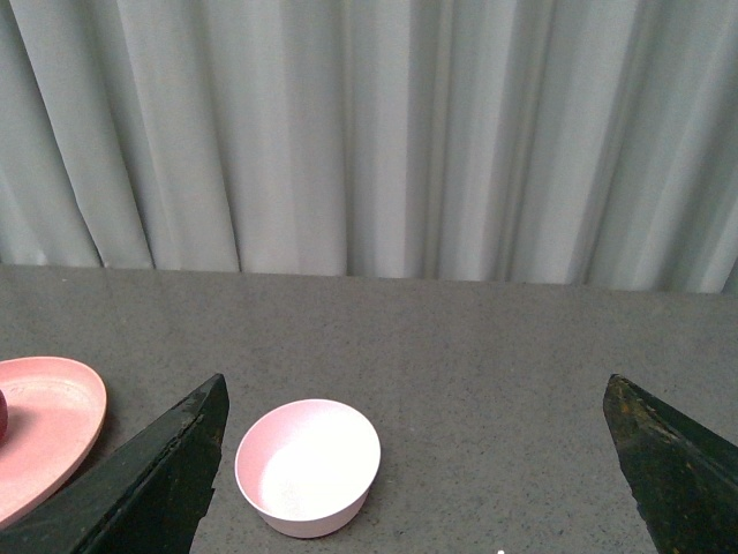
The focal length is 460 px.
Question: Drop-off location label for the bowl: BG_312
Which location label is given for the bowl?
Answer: The location label for the bowl is BG_312.

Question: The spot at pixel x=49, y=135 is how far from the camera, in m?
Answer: It's about 0.648 meters away.

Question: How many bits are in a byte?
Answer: Eight

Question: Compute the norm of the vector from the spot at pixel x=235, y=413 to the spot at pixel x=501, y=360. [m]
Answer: ~0.314 meters

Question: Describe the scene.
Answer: A dark grey surface stands in front of a pale grey curtain. A pink bowl with a whitish inside sits near the middle, and a pink plate with a dark red object on it is partly in view at the left. Two black gripper fingers reach in from the lower sides.

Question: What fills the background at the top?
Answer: A pale grey curtain

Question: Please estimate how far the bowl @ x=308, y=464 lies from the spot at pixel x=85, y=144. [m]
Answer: Somewhere around 0.536 meters.

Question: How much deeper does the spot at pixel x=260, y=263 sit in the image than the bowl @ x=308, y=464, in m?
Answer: I'd say 0.326 meters.

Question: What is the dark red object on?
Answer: The dark red object is on the pink plate.

